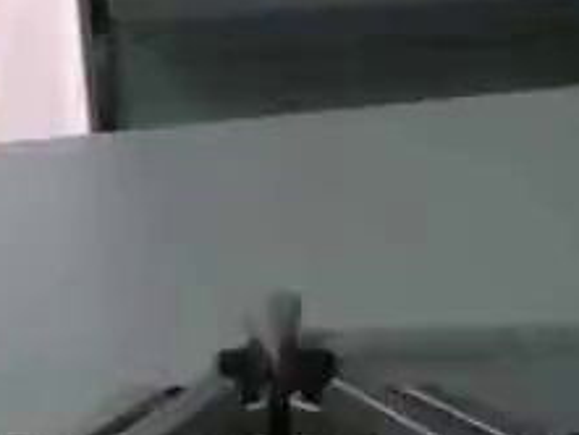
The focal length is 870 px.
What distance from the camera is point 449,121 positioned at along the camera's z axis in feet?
1.52

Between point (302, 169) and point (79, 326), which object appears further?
point (302, 169)

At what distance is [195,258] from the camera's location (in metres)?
0.34

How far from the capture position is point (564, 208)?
385 millimetres

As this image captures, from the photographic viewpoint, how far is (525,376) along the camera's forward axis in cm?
28.8

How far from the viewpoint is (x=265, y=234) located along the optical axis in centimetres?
36.3

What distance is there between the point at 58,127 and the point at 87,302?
136.0 cm

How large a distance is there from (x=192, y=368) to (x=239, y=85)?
1.15 m

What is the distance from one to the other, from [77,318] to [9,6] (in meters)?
1.32

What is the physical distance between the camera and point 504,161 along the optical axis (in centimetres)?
42.5

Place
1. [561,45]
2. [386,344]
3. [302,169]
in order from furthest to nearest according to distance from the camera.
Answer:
[561,45]
[302,169]
[386,344]

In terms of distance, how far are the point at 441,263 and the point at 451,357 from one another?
0.191 ft

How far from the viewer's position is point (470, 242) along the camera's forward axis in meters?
0.36

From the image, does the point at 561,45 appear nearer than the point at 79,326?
No

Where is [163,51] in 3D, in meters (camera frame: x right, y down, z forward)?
(-0.201, -0.264, 1.346)

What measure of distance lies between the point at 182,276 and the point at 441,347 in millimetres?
100

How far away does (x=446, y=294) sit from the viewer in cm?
32.6

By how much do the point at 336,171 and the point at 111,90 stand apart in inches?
38.80

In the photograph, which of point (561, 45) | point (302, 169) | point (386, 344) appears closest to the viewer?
point (386, 344)

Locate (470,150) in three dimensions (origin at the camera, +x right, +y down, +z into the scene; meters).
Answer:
(0.088, -0.033, 0.433)

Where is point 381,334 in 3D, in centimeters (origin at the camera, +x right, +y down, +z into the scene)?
(3.1, 4.0, 30.5)

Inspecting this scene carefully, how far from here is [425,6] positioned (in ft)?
4.63
